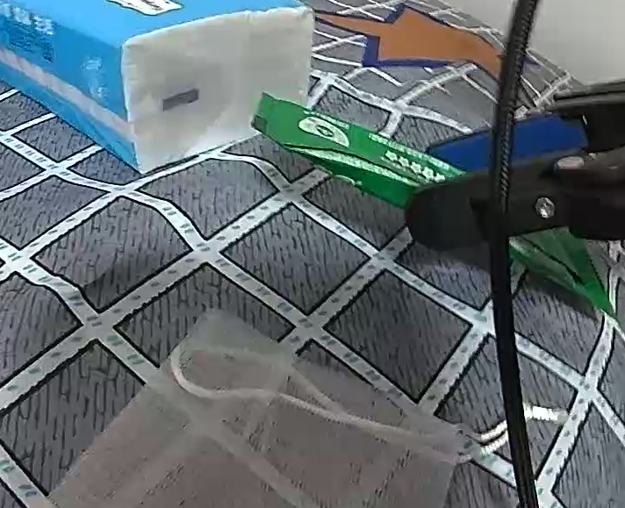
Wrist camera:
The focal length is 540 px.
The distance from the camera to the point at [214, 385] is 129 mm.
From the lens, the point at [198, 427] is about 120 mm away.
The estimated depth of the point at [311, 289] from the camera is 161 mm.
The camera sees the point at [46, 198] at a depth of 169 mm.
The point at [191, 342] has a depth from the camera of 137 mm.
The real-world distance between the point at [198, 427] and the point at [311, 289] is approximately 57 mm.
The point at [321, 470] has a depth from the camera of 119 mm.
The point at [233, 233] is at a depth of 169 mm.
